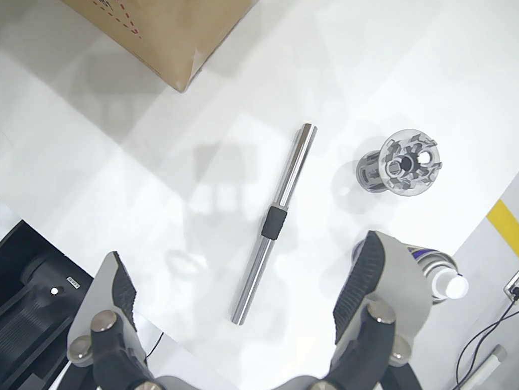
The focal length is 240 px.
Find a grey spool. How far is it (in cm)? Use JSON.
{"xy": [397, 167], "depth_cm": 21.0}
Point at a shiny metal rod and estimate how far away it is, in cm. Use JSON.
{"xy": [275, 220], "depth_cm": 25.0}
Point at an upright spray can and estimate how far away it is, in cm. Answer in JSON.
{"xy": [439, 276], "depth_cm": 16.8}
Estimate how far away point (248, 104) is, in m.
0.26
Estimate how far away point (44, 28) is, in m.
0.24
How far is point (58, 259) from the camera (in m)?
0.65
